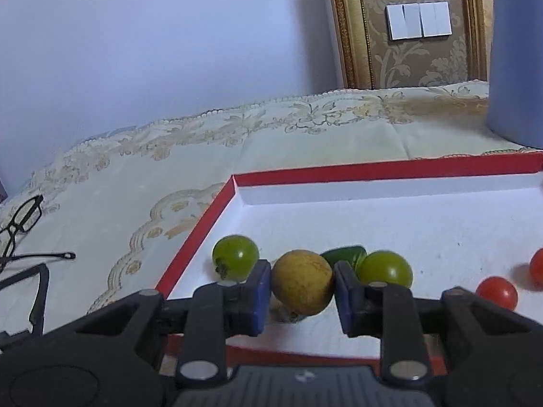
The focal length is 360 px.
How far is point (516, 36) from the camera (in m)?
0.33
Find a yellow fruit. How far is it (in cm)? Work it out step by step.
Position in the image: (302, 276)
Edges: (301, 314), (302, 250)
Span in the image = √((302 - 301)² + (314 - 250)²) = 64 px
Actual span ≈ 2.5 cm
Distance = focal length × actual span / span in the image = 360 × 2.5 / 64 = 14.1 cm
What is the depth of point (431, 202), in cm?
30.0
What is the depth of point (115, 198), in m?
0.42
